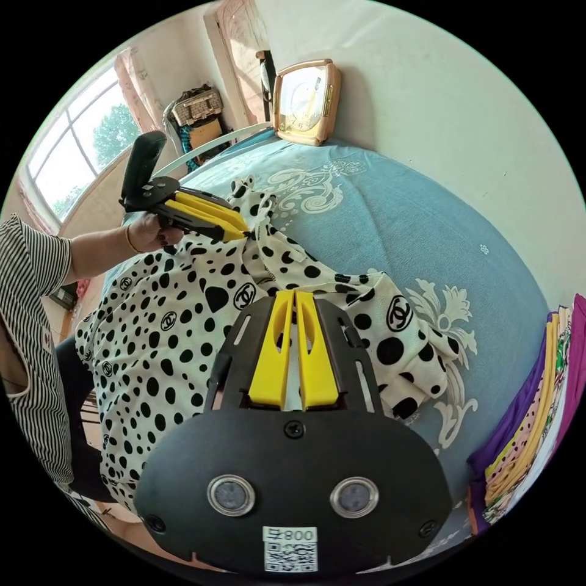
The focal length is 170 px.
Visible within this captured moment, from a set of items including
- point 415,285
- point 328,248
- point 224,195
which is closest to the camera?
point 415,285

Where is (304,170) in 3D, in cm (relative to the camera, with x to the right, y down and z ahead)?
(2.9, -29.9, 33.9)

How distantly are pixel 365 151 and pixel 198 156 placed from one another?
1.871 metres

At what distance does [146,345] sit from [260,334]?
239 millimetres

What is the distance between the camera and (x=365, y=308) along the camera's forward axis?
0.491ft

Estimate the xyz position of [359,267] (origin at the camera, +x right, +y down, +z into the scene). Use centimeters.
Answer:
(8.1, -3.7, 19.8)

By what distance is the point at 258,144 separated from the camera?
20.74 inches

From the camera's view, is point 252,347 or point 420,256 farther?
point 420,256

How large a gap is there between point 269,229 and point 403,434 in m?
0.251

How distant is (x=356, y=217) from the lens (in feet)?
0.777

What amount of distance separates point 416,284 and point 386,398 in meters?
0.133

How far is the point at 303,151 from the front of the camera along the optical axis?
410 mm

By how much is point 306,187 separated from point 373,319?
0.952 feet

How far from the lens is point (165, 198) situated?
14.7cm

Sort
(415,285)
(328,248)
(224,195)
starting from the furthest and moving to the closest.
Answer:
1. (224,195)
2. (328,248)
3. (415,285)

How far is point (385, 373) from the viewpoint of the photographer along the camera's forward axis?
0.129 m

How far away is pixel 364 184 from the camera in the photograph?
10.96 inches

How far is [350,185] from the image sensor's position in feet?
0.921

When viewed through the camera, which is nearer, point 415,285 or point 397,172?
point 415,285

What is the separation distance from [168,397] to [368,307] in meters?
0.251

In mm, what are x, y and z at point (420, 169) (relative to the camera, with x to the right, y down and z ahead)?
(322, -323, 285)

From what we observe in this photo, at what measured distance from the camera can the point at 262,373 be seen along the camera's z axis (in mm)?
67

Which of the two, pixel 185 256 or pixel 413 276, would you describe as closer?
pixel 413 276
